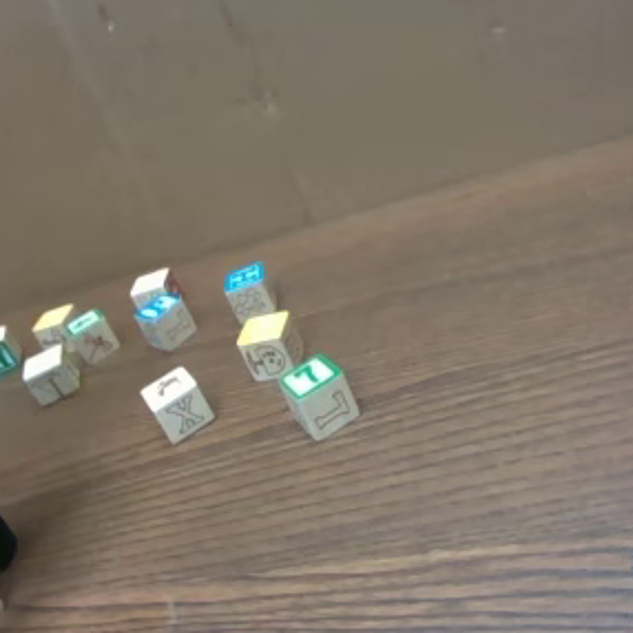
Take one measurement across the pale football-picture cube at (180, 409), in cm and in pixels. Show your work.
Actual size ≈ 3.8 cm
Endpoints: (161, 377), (193, 430)
Size in the image = sqrt((193 - 161)^2 + (430 - 377)^2) = 62 px
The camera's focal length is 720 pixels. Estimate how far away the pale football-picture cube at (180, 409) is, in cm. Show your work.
Depth = focal length * actual size / size in the image = 720 * 3.8 / 62 = 44.1 cm
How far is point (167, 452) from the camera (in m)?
0.436
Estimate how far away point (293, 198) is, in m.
0.648
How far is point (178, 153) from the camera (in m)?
0.645
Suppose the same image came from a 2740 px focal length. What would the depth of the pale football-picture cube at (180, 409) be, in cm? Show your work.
Depth = focal length * actual size / size in the image = 2740 * 3.8 / 62 = 167.9 cm
